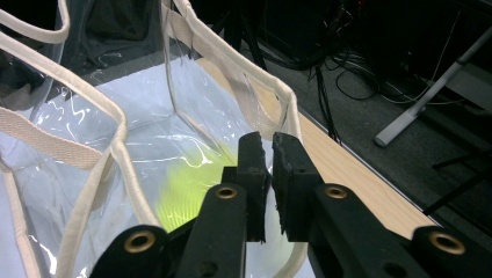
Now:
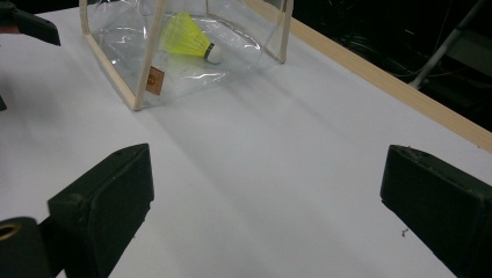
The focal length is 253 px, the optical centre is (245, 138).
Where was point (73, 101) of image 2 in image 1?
out of view
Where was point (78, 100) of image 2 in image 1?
out of view
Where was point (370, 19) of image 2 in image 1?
[367, 38]
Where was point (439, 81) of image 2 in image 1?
[436, 108]
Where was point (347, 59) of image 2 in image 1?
[346, 171]
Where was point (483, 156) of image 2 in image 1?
out of view
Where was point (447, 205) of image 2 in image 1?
on the gripper
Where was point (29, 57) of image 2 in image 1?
out of view
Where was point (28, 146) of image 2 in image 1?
out of view
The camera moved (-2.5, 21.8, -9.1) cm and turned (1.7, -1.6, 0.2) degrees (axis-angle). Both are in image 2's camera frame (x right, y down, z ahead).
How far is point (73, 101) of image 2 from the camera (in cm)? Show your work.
Match in image 1: out of view, so can't triangulate
Depth ≈ 31.1 cm
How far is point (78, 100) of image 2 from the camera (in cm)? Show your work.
Match in image 1: out of view, so can't triangulate
Depth ≈ 31.3 cm
